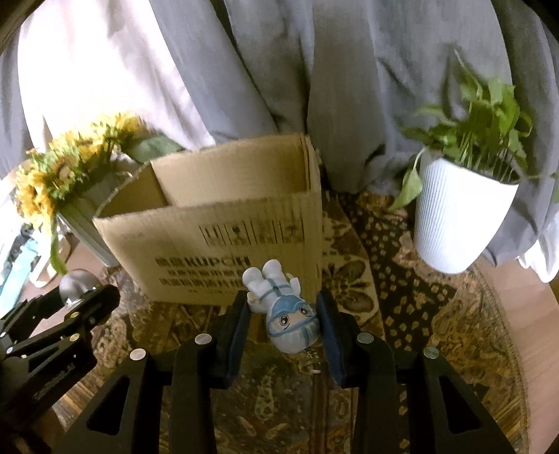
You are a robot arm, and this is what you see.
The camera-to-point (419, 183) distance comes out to 206 millimeters.
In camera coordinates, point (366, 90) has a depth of 239 millimeters.
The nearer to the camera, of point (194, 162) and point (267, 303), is point (267, 303).
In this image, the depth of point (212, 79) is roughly 265 millimeters.
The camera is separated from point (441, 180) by 190 millimeters.
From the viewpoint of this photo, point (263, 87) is 287 millimeters away.
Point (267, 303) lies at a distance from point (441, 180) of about 215 millimeters.
